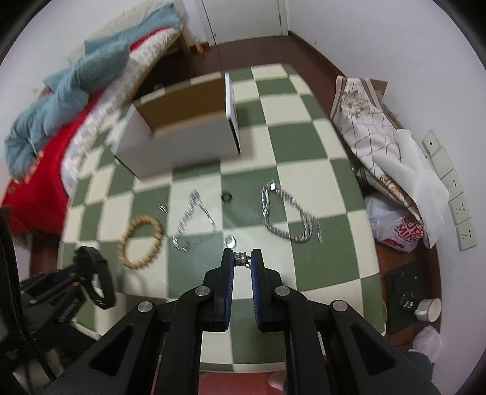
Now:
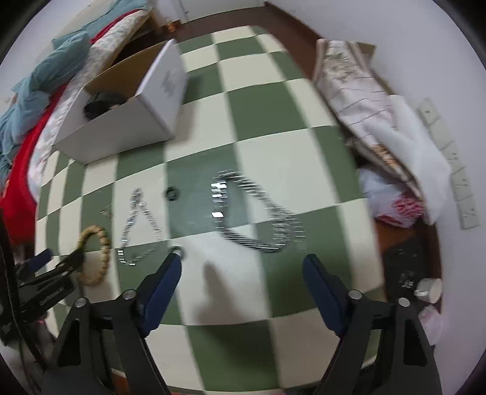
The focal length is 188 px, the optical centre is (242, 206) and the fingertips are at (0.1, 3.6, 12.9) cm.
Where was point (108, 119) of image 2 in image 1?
[183, 133]
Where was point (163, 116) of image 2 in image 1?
[236, 135]
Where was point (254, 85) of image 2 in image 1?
[289, 122]
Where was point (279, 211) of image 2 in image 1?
[305, 214]
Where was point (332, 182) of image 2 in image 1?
[342, 196]
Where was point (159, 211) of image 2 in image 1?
[214, 209]
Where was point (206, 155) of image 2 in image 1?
[253, 171]
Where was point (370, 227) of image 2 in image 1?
[370, 232]
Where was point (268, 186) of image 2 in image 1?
[297, 196]
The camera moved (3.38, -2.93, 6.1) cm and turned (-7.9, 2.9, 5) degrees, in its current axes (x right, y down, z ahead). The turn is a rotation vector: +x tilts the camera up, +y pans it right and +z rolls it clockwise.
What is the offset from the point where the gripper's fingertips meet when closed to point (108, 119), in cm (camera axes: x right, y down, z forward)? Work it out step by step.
In image 1: (183, 133)
Lens distortion: too large to triangulate
Estimated depth ≈ 13.6 cm
Right of the camera ≈ -13.3 cm
Down from the camera ≈ -8.6 cm
Offset = (right, down, depth) − fingertips = (-13.3, -8.6, 13.6) − (0.1, 3.6, 12.9) = (-13.4, -12.2, 0.7) cm
If I closed now, would that point be between the fingertips? no
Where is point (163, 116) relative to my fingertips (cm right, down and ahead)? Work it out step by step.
In image 1: (236, 135)
Lens distortion: too large to triangulate
Estimated depth ≈ 16.1 cm
Right of the camera ≈ -7.9 cm
Down from the camera ≈ -9.1 cm
Offset = (right, down, depth) − fingertips = (-7.9, -9.1, 16.1) − (0.1, 3.6, 12.9) = (-8.0, -12.7, 3.2) cm
If I closed now, would that point be between the fingertips? no
